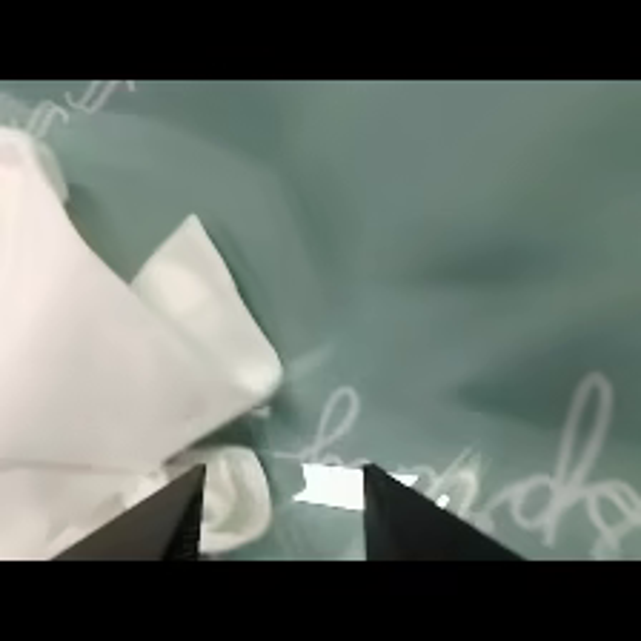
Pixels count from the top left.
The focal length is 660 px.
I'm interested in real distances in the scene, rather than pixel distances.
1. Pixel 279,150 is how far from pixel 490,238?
Looks like 0.063 m.
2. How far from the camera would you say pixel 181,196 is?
Somewhere near 0.209 m.
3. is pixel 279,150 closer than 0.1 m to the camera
No
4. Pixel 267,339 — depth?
Pixel 267,339 sits about 0.210 m away.
